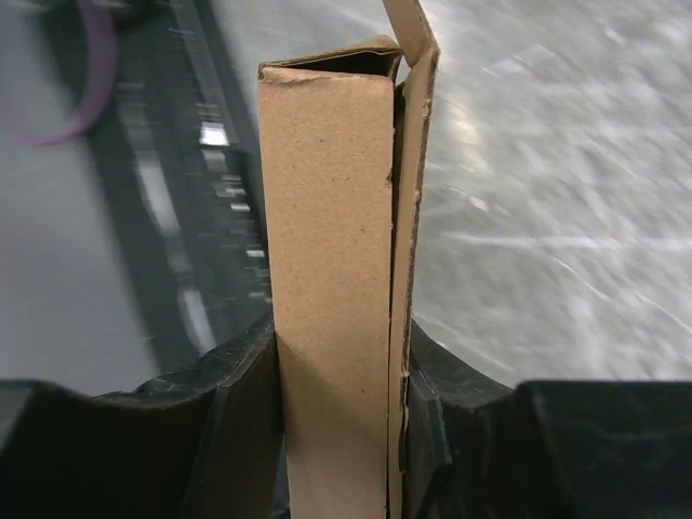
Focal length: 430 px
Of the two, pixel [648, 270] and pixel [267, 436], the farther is pixel [648, 270].
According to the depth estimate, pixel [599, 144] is 287 millimetres from the camera.
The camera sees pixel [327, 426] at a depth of 111 millimetres.
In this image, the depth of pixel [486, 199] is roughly 301 millimetres.
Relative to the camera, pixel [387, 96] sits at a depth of 84 millimetres.
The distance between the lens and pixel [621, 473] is 30 millimetres.
